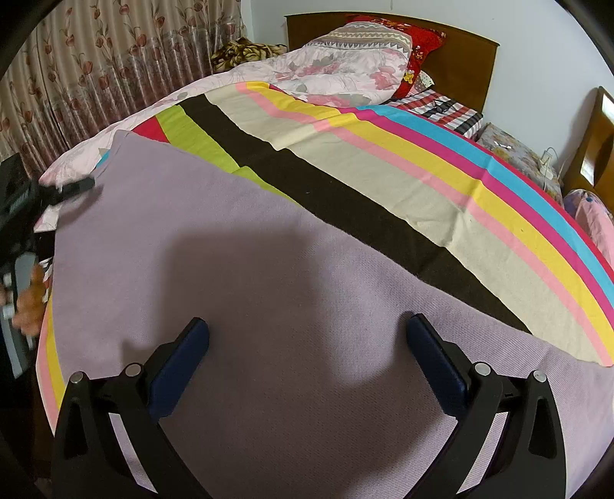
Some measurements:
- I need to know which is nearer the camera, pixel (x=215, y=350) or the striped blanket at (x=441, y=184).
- I'd say pixel (x=215, y=350).
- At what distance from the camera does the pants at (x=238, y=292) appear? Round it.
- 0.12 m or so.
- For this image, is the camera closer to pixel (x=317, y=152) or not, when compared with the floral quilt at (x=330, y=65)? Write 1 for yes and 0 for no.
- 1
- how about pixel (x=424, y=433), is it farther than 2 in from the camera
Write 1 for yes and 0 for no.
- 1
